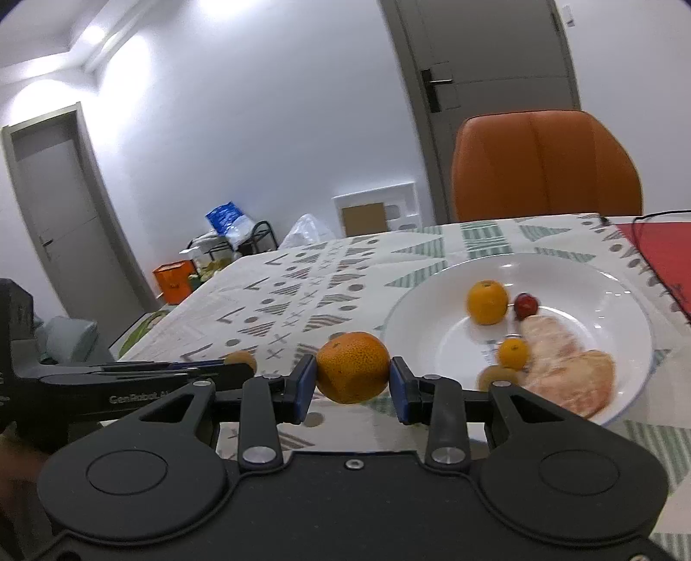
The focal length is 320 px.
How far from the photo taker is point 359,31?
4.097 feet

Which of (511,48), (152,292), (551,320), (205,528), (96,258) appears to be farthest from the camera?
(152,292)

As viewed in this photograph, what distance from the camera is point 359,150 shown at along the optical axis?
159.7 cm

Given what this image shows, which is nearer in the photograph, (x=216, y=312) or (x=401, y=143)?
(x=216, y=312)

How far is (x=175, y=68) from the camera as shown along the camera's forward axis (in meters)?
1.52

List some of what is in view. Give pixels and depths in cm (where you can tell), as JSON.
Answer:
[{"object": "brownish-green fruit", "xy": [497, 376]}, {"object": "white plate", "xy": [613, 302], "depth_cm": 19.3}, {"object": "small red fruit", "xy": [526, 304], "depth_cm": 23.8}]

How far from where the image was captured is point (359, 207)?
1.71 m

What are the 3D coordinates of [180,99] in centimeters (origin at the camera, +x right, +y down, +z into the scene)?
(-115.1, -122.9, 163.6)

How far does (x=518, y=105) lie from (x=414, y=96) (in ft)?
1.71

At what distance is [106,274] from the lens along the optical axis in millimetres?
2085

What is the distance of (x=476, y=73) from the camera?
122.3cm

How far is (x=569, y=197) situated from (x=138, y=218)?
9.388 ft

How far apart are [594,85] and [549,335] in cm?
147.0

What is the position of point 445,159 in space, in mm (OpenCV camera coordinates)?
(455, -635, 1497)

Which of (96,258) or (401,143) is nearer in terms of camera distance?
(401,143)

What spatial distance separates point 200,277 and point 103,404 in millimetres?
2220

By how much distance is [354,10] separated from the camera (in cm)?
118.5

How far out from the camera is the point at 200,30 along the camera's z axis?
135.9 cm
